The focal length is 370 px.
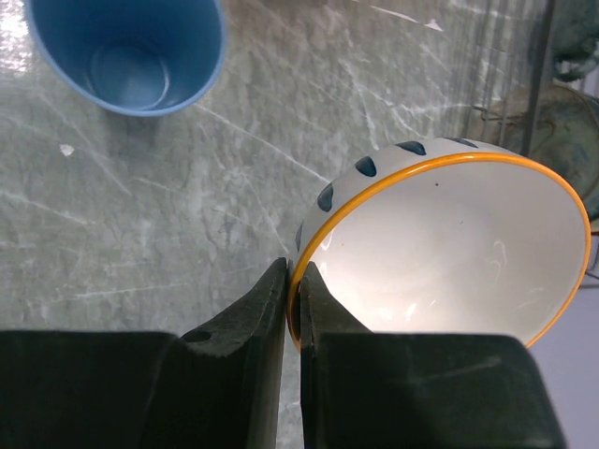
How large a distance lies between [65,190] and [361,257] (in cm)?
24.2

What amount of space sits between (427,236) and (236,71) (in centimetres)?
23.7

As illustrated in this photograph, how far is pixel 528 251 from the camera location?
15.5 centimetres

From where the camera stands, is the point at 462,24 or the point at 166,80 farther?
the point at 462,24

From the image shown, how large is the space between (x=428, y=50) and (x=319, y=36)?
137mm

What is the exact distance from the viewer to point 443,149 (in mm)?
115

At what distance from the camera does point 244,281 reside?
359 mm

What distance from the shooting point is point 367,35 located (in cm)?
37.3

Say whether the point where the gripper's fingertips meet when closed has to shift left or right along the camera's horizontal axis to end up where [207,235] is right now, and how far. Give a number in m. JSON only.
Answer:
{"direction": "left", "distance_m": 0.085}

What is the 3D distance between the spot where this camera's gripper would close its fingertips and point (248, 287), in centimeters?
22.3

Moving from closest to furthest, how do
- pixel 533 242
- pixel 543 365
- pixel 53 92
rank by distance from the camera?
1. pixel 533 242
2. pixel 53 92
3. pixel 543 365

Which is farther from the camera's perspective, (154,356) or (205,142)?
(205,142)

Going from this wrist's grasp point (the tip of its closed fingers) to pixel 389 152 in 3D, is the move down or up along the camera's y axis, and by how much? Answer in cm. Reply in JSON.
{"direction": "up", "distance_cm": 4.3}

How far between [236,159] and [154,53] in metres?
0.10

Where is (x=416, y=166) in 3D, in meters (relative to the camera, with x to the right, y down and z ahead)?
(0.032, -0.016, 0.108)

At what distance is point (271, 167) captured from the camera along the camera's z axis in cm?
35.1

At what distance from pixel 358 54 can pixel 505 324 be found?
0.30 m

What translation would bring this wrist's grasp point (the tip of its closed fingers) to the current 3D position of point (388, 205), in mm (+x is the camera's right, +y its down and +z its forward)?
(41, -26, 10)

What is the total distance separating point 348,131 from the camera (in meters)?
0.38

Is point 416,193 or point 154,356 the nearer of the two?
point 154,356

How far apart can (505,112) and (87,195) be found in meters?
0.45

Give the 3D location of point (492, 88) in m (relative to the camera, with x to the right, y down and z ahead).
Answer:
(0.235, -0.169, 0.459)

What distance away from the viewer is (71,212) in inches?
11.25

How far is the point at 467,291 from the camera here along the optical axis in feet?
0.57

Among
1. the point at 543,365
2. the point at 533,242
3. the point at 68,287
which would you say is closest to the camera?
the point at 533,242

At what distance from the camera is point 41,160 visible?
0.891ft

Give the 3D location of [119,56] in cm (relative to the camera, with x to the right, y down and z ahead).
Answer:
(-14.4, -12.8, 28.1)
